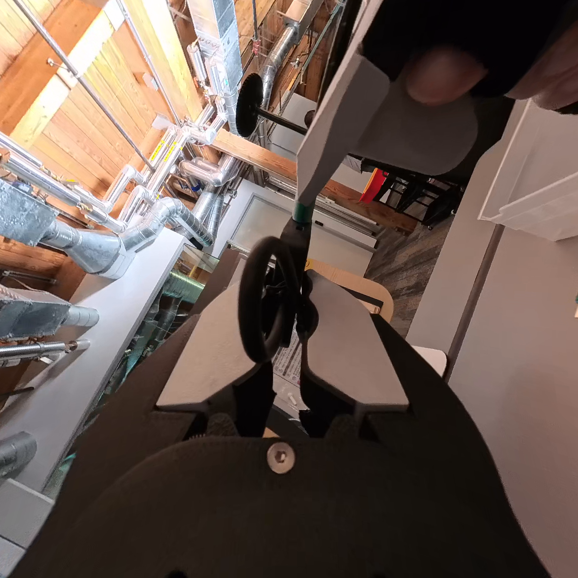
depth at the black HDMI switch at (295, 237): 11.0 centimeters
Distance (the black HDMI switch at (295, 237), the spot at pixel (11, 355)): 278.6 centimeters
farther of the spot at pixel (135, 70) and the spot at pixel (513, 458): the spot at pixel (135, 70)
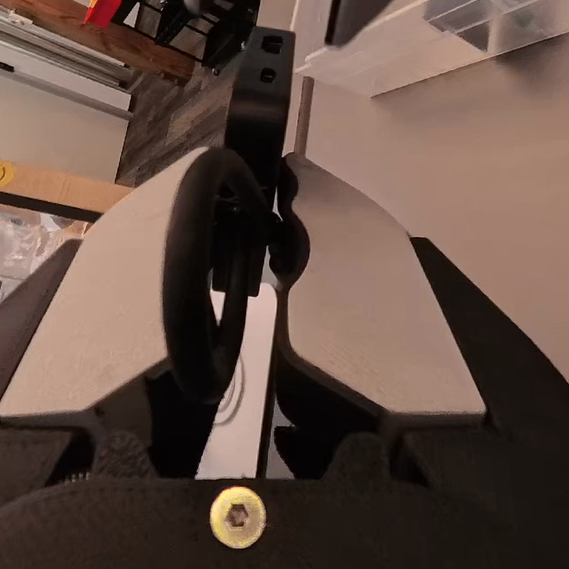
depth at the black HDMI switch at (262, 89): 9.6 centimeters
Distance (the grey table at (544, 235), the spot at pixel (51, 443)): 32.0 centimeters
farther of the grey table at (544, 235) and the white strip at (254, 357): the white strip
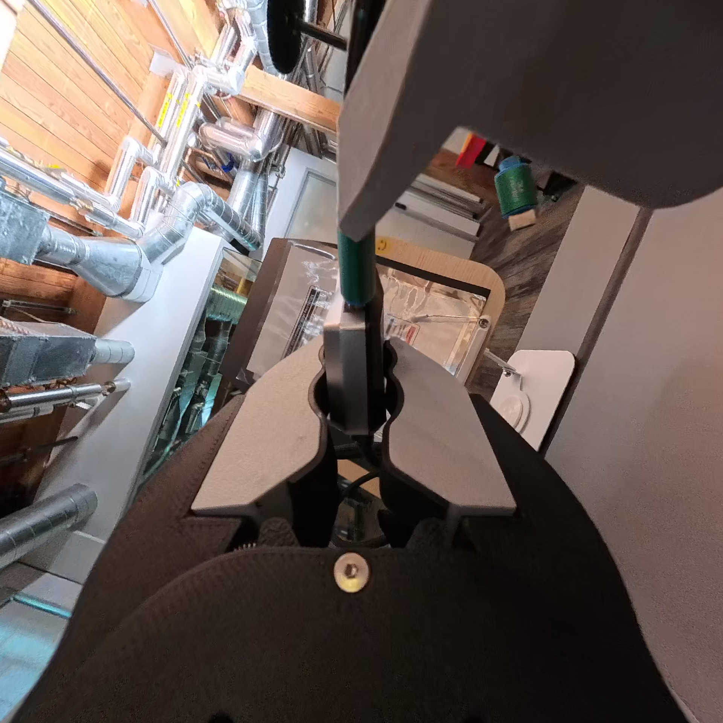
depth at the HDMI switch at (346, 344): 8.8 centimeters
Distance (the HDMI switch at (346, 344), the spot at pixel (321, 109)): 333.0 centimeters
farther of the spot at pixel (5, 507) and the spot at pixel (63, 140): the spot at pixel (5, 507)
